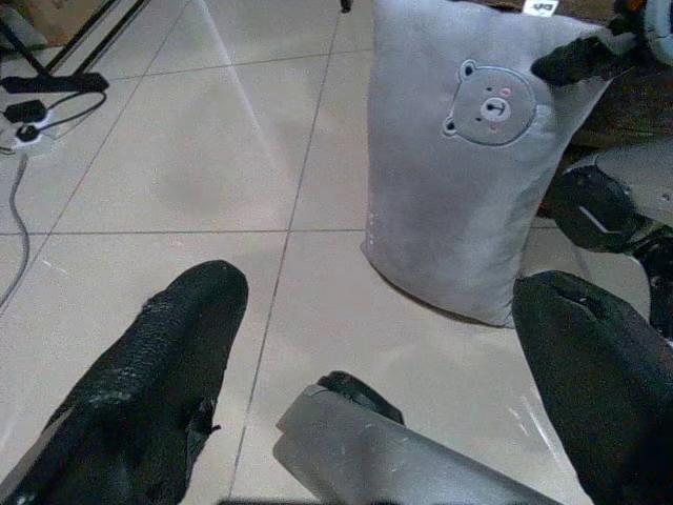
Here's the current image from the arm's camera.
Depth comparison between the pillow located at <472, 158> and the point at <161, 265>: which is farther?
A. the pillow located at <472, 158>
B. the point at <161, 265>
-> B.
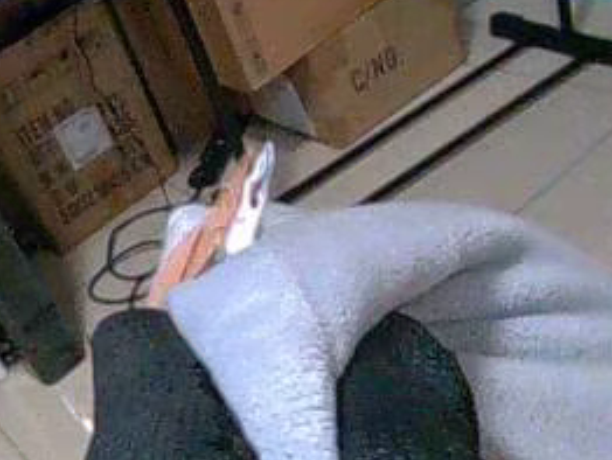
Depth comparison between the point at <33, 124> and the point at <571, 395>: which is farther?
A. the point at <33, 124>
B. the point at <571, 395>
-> A.
